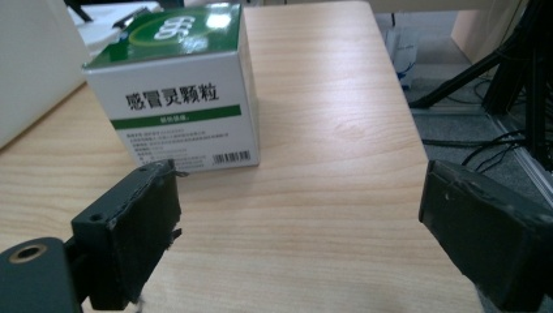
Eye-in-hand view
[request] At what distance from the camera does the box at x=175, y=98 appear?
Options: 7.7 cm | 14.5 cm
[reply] 14.5 cm
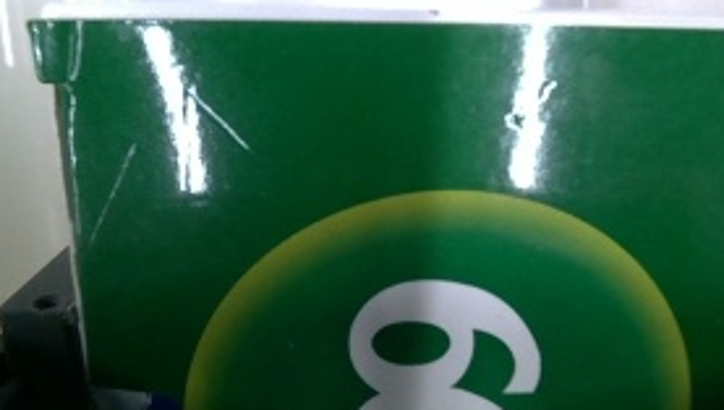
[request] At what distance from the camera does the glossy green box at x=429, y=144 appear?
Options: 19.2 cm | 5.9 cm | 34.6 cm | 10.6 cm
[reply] 5.9 cm
